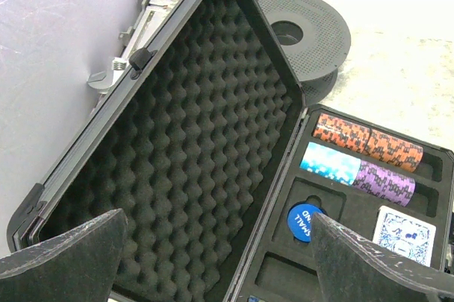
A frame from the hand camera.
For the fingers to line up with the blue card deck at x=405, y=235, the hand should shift 21 cm right.
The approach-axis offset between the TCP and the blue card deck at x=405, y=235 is 11 cm.
